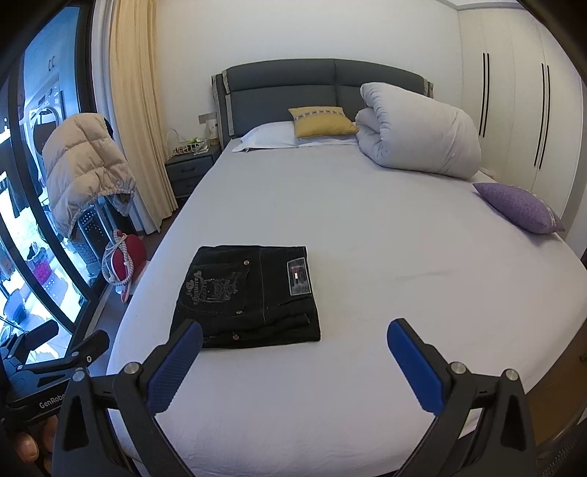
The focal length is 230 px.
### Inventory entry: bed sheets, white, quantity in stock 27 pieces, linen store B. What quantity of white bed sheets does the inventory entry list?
The entry lists 27 pieces.

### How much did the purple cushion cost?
I can't tell the purple cushion's price from the photo.

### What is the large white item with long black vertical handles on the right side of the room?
A wardrobe

### How far into the scene is the point at x=123, y=195, counting from the camera, in cm?
128

### Estimate the camera's range to the white pillow located at x=272, y=138. (Unit: cm)
157

### How far is the yellow cushion located at x=321, y=121 from me, looking through this camera, in cm?
148

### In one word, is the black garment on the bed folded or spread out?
Folded

### Depth estimate for the point at x=141, y=163, please. (Unit: cm)
156

